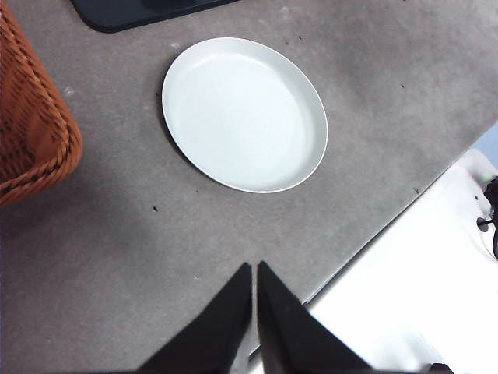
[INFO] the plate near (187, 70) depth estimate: 38.1 centimeters.
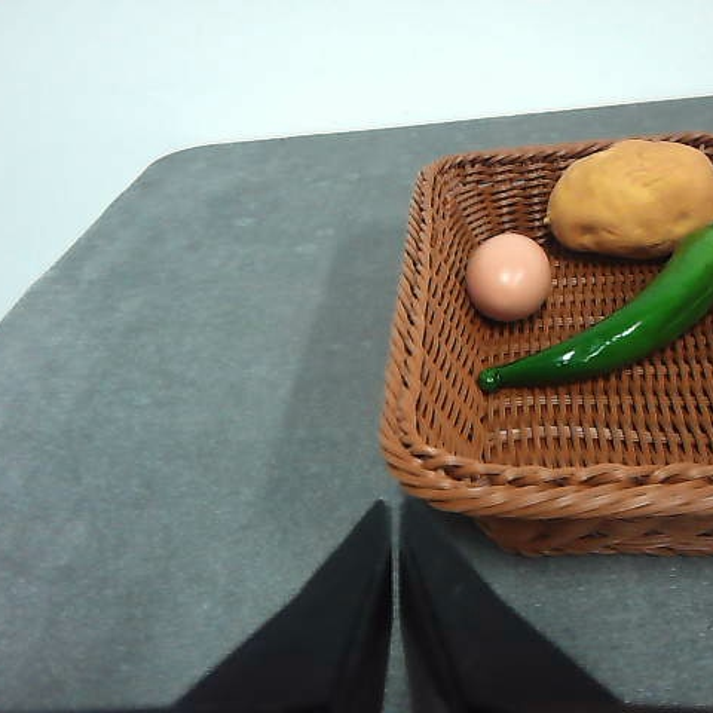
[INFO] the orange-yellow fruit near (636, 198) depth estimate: 35.6 centimeters.
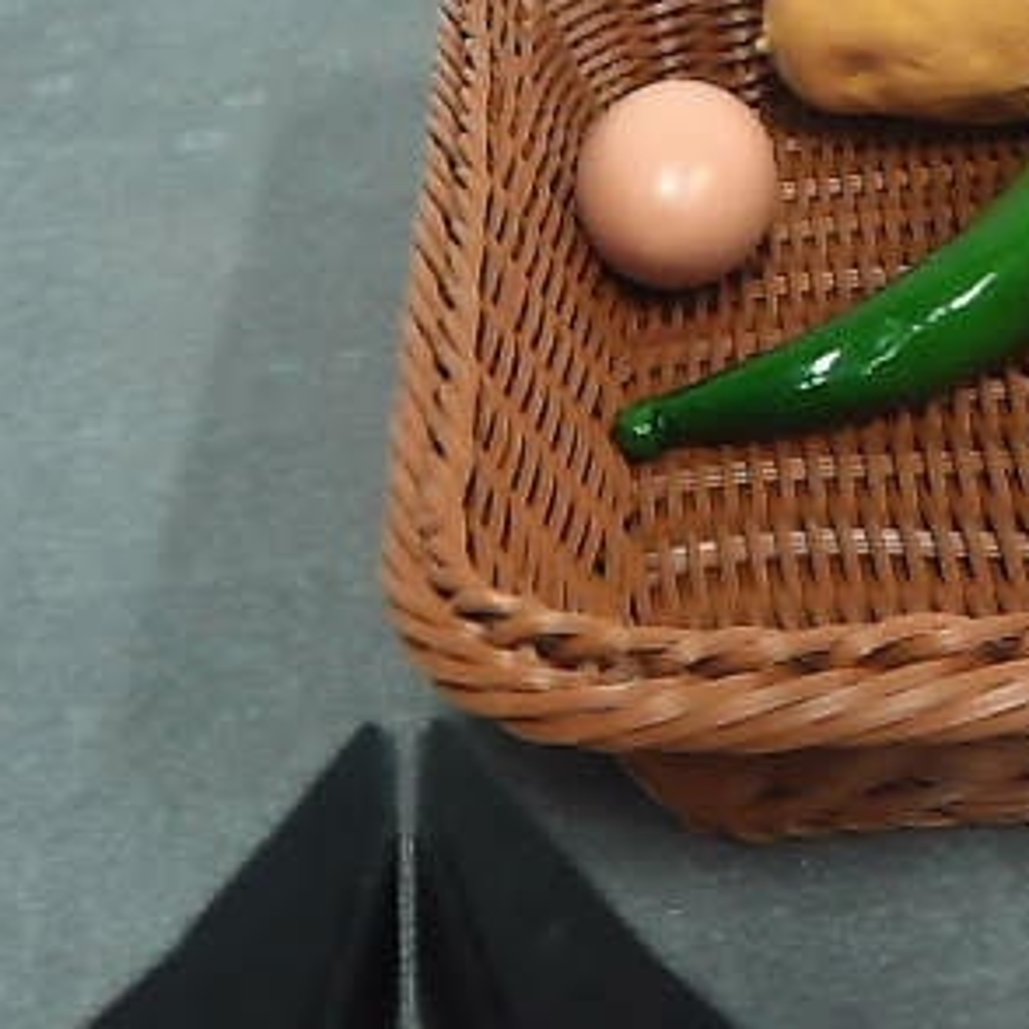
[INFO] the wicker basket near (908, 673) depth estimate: 19.4 centimeters.
